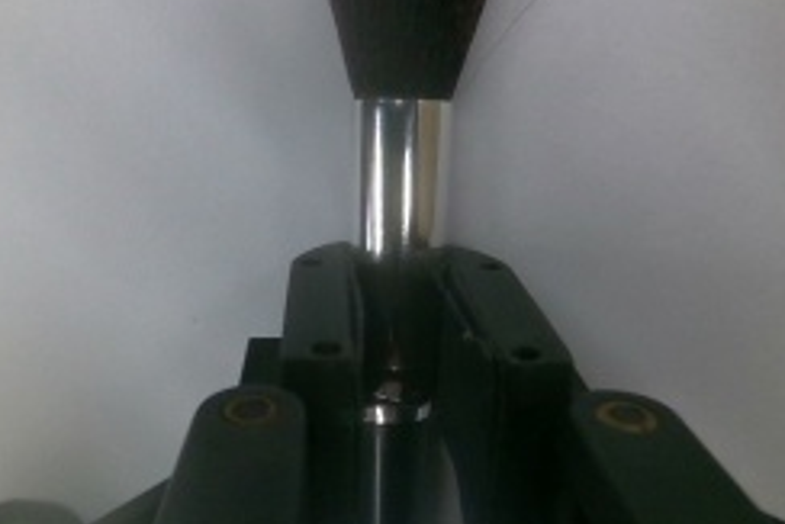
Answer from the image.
The span of the silver ferrule located at (403, 123) along its longest direction is 18 millimetres.
The span of the silver ferrule located at (403, 123) from edge to edge is 11 millimetres.
